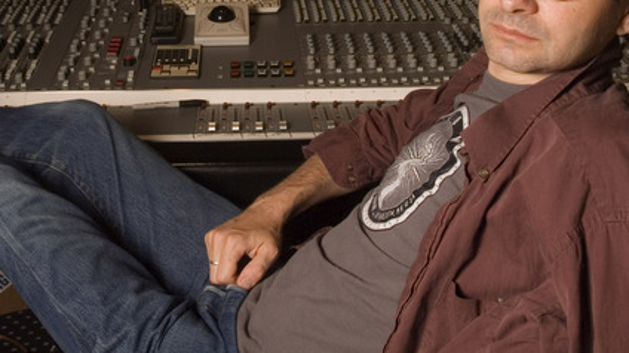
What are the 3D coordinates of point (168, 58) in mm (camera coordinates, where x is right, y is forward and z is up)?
(-272, 1721, 220)

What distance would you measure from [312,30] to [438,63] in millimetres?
298

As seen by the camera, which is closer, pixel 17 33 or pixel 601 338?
pixel 601 338

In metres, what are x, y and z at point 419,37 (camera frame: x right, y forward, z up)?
(0.20, 1.82, 0.27)

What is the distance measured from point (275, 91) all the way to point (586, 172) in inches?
31.3

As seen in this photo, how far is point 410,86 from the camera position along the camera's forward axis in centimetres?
166

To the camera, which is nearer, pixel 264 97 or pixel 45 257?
pixel 45 257

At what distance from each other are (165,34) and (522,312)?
42.8 inches

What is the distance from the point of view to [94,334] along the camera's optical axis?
4.23 ft

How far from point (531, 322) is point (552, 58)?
33 centimetres

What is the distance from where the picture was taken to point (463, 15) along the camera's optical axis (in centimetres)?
194

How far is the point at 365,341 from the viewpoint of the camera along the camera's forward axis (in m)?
1.19

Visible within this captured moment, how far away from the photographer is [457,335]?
3.30 feet

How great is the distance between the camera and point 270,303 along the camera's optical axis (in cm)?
130

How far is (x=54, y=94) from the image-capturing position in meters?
1.63

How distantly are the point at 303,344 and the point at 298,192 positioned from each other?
0.92 ft

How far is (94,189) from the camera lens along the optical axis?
5.13 feet

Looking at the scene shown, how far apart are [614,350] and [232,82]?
37.8 inches

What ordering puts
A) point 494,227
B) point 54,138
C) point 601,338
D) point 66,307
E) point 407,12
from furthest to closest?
1. point 407,12
2. point 54,138
3. point 66,307
4. point 494,227
5. point 601,338

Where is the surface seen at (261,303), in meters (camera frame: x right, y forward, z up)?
(-0.07, 1.32, -0.18)

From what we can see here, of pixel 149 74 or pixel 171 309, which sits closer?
pixel 171 309

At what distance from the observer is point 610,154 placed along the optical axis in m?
0.93

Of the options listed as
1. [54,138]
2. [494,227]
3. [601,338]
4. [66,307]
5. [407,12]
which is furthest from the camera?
[407,12]
